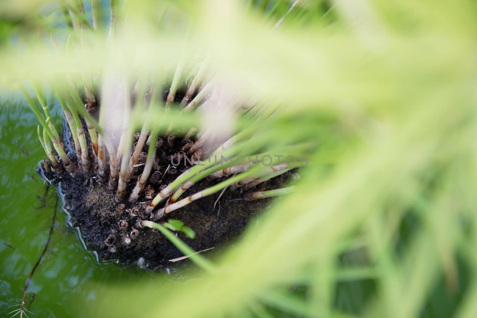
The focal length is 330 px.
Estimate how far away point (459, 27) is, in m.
0.135
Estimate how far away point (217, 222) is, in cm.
36.1
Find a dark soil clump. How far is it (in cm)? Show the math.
Pixel: (145, 240)
Endpoints: (65, 206), (260, 211)
Span in pixels = sqrt((260 - 65)^2 + (211 - 206)^2) = 195 px
Real span: about 20.5 cm
Depth = focal length * real span / span in pixels = 330 * 20.5 / 195 = 34.7 cm
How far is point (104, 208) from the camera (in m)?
0.338
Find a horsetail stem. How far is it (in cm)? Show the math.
Pixel: (203, 168)
Endpoints: (144, 212), (271, 133)
Span in pixels = sqrt((271 - 144)^2 + (212 - 133)^2) = 150 px
Real span: about 11.4 cm
Depth = focal length * real span / span in pixels = 330 * 11.4 / 150 = 25.1 cm
